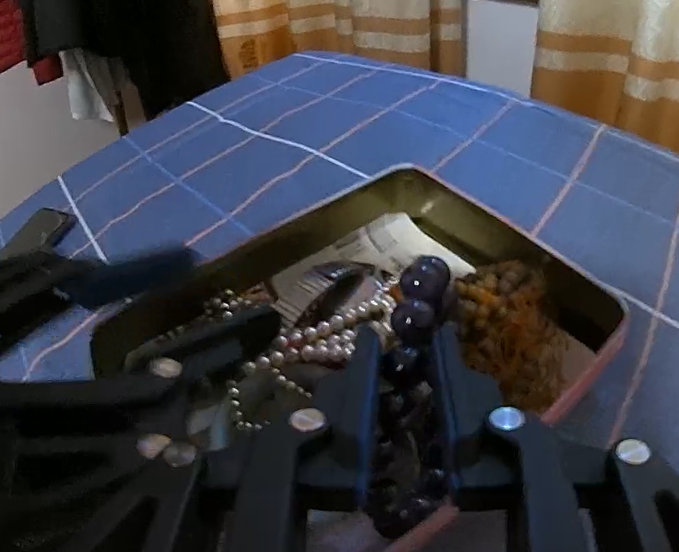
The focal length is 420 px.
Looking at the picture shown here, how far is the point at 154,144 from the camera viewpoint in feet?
1.301

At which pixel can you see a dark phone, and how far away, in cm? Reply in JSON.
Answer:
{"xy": [39, 229], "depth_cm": 31.7}

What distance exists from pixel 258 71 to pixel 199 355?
1.609 feet

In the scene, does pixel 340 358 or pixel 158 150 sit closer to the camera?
pixel 340 358

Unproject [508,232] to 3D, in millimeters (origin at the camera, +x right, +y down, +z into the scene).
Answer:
(80, -20, 186)

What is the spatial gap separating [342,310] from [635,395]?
0.490 ft

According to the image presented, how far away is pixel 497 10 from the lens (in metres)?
0.647

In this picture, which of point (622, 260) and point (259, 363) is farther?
point (622, 260)

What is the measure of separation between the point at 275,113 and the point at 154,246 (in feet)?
0.654

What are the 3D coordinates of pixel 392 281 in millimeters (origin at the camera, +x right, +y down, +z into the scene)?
(29, 3, 226)

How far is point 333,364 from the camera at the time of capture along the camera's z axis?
0.571ft

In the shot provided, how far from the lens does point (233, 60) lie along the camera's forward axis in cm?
99.4

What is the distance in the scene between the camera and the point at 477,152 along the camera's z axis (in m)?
0.305

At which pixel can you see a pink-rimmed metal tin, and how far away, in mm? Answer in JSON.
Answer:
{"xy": [607, 354], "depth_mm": 130}

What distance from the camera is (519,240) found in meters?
0.182

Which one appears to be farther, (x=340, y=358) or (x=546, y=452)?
(x=340, y=358)

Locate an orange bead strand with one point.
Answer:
(506, 314)

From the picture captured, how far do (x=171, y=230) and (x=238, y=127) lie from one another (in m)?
0.153

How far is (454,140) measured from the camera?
32.0 centimetres

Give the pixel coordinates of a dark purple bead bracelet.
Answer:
(421, 294)

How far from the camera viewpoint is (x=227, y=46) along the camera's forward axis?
96.8 centimetres

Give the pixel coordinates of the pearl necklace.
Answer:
[322,349]
